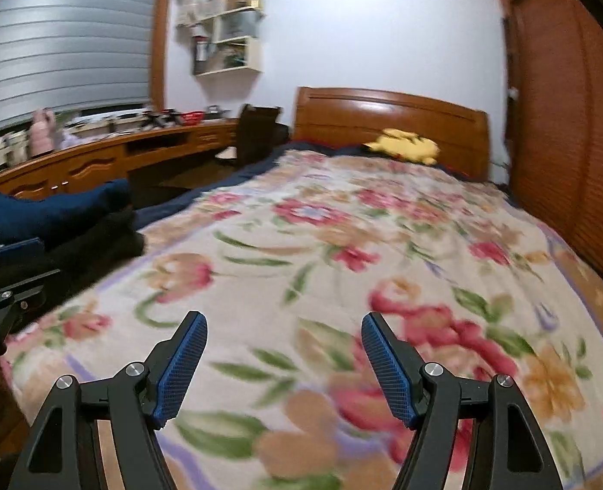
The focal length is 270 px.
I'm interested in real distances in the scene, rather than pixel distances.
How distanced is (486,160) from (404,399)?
2.05 meters

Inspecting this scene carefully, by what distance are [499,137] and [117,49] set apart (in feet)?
9.05

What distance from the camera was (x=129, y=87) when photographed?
1.34 metres

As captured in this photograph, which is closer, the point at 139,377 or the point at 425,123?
the point at 139,377

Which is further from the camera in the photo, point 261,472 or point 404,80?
point 404,80

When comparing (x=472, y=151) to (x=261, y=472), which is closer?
(x=261, y=472)

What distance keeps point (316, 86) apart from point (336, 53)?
317 millimetres

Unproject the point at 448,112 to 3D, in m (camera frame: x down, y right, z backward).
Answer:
(-0.926, 1.053, -1.538)

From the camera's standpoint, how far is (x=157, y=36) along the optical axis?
1.36 meters

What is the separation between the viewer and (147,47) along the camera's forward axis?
1337 mm

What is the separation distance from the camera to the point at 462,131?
5.045ft

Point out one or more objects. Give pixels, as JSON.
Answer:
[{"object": "window blind", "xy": [70, 38]}]

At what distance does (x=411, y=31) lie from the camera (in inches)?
55.45

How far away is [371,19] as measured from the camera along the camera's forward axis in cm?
145.5

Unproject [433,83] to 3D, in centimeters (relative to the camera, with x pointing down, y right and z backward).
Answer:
(-114.9, 95.7, -150.9)

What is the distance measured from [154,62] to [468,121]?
2337mm

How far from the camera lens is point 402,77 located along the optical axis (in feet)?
5.12

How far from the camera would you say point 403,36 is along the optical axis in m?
1.44
